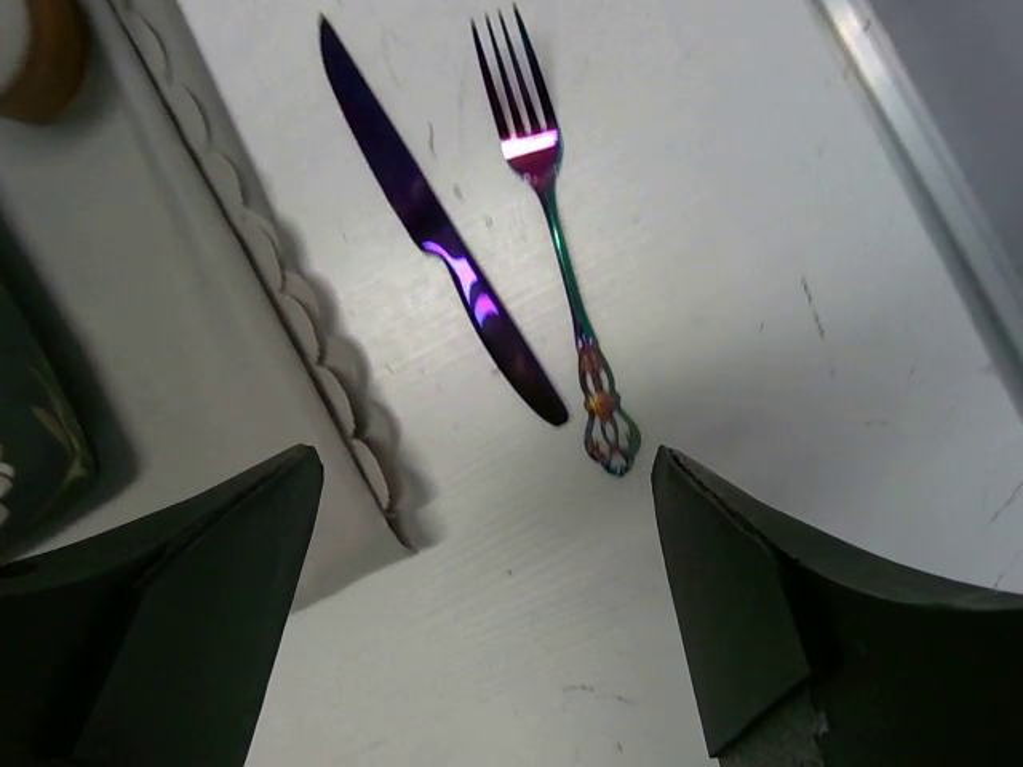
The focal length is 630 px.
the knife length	203 millimetres
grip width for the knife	19 millimetres
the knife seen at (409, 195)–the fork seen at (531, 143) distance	60 millimetres
